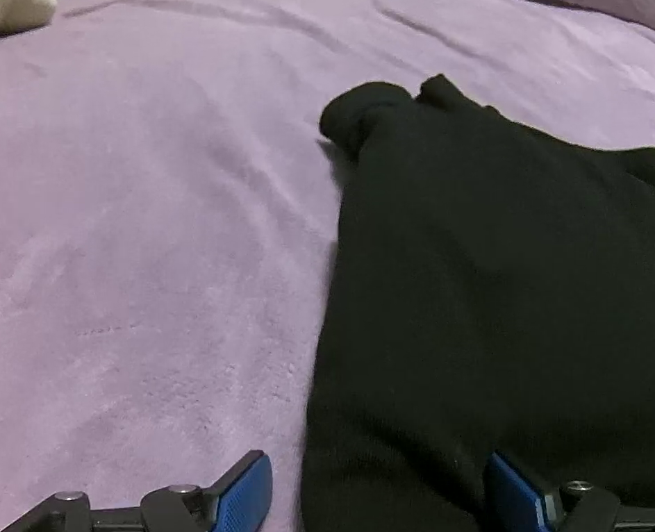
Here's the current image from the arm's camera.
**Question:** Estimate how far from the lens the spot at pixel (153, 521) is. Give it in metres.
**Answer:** The depth is 0.083 m.

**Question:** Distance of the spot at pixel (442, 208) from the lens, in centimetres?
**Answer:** The depth is 19.4 cm.

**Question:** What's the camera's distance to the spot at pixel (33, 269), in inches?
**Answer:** Close to 8.4 in.

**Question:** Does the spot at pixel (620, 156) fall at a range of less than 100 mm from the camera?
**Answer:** no

